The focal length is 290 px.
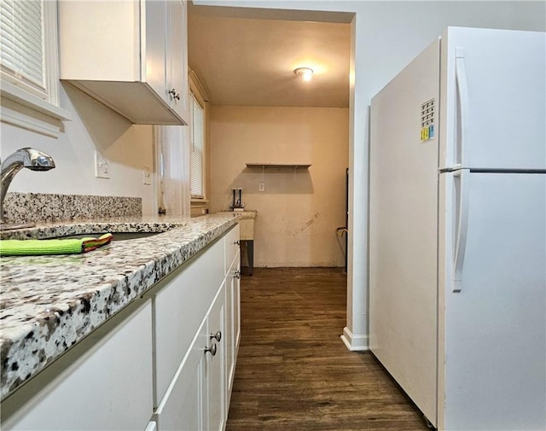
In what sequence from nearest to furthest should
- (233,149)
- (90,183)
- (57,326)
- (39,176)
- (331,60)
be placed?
(57,326) → (39,176) → (90,183) → (331,60) → (233,149)

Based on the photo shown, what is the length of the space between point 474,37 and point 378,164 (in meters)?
0.78

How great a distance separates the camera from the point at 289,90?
3838 millimetres

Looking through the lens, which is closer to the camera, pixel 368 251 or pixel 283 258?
pixel 368 251

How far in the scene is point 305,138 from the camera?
14.9ft

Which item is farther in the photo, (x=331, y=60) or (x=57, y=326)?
(x=331, y=60)

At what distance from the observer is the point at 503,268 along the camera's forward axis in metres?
1.16

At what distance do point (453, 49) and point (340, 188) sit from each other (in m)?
3.52

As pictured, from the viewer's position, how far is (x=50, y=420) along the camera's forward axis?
23cm

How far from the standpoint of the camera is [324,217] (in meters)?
4.59

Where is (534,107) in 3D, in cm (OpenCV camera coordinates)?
(102, -42, 114)

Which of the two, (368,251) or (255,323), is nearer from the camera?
(368,251)

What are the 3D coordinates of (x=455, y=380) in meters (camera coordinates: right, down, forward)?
(0.72, 0.65, 1.15)

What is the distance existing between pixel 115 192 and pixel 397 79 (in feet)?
5.37

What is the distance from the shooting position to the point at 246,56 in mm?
2990

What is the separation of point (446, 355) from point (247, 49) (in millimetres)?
2903

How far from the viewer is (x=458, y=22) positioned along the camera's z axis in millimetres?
1990

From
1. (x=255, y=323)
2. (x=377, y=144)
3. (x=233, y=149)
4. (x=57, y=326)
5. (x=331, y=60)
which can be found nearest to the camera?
(x=57, y=326)

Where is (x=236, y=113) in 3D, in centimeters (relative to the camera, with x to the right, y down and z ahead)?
(-55, -157, 448)

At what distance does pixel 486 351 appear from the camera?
117 cm

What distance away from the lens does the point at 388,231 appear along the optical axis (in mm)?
1647

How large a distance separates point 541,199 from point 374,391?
118cm

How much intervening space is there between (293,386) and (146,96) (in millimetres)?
1630
